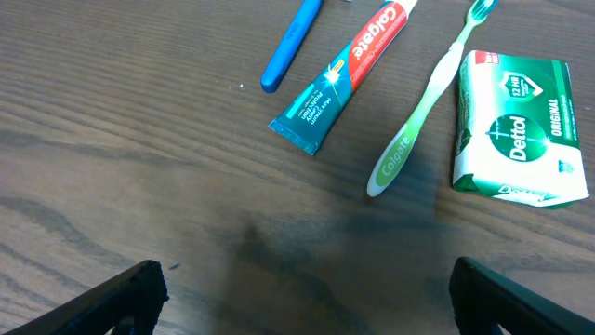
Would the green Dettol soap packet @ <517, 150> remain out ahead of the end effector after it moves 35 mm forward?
Yes
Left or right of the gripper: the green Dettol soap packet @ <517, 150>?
right
